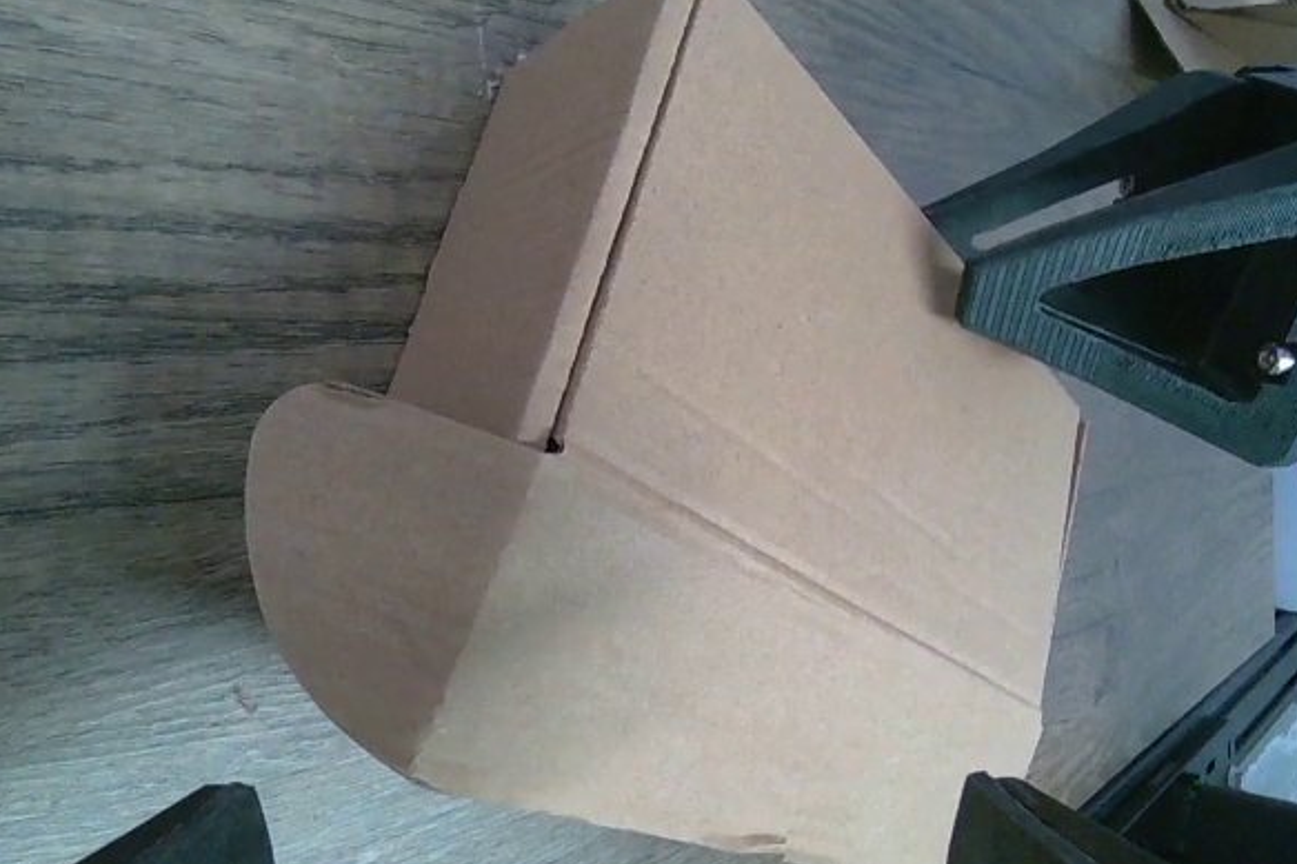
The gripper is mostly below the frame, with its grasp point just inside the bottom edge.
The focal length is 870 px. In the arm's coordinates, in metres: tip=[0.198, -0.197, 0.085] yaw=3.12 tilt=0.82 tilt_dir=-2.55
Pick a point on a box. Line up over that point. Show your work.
Box: at (678, 551)
Where the gripper would land: (478, 776)
Gap right in the image: about 0.035 m
Gap up in the image: about 0.029 m
Image right, in the arm's axes = (cos(yaw), sin(yaw)) = (cos(3.12), sin(3.12)) = (-1.000, 0.022)
Image up, in the arm's axes = (-sin(yaw), cos(yaw)) = (-0.022, -1.000)
Move = gap right * image right + gap up * image up = 0.035 * (-1.000, 0.022) + 0.029 * (-0.022, -1.000) = (-0.036, -0.028) m
Goal = tip + move = (0.198, -0.197) + (-0.036, -0.028) = (0.162, -0.225) m
Distance to move = sqrt((-0.036)^2 + (-0.028)^2) = 0.046 m
Lined up before moving (within 0.02 m)? 0.046 >= 0.02, so no
